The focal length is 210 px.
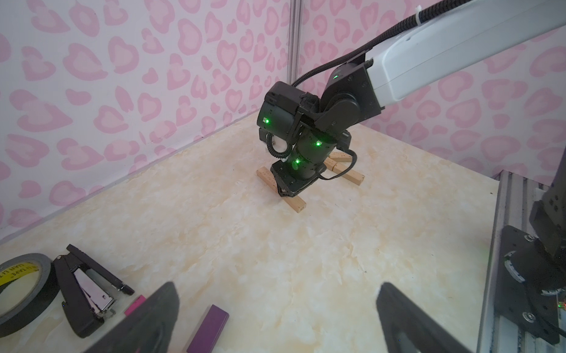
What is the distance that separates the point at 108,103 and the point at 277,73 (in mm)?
555

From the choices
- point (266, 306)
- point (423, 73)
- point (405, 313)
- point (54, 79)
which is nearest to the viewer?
point (405, 313)

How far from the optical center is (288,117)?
0.294 m

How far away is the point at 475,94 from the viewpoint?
0.549 meters

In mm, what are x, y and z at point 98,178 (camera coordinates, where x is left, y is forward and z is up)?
(450, 489, -3)

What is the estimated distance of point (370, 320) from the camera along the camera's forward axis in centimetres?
32.3

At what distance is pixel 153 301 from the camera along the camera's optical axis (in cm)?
7.9

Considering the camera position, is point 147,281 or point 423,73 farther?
point 147,281

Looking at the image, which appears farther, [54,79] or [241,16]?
[241,16]

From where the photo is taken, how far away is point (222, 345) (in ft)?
0.958

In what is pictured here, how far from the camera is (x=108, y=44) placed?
0.406 meters

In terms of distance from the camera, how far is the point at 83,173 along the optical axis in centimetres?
46.3

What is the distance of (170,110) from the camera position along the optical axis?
55.3 centimetres

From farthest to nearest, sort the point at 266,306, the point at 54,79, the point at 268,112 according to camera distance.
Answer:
the point at 54,79, the point at 266,306, the point at 268,112

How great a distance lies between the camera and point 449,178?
55.1cm

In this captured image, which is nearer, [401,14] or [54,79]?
[54,79]

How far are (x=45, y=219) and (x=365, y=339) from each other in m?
0.658

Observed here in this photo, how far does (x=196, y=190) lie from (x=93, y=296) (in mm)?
244

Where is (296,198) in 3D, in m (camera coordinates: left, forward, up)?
(-0.030, 0.464, -0.046)

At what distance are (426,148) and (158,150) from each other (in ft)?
2.700

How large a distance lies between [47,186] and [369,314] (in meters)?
0.669

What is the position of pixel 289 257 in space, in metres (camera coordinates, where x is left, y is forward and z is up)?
(-0.012, 0.386, -0.142)

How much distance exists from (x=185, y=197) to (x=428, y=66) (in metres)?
0.479
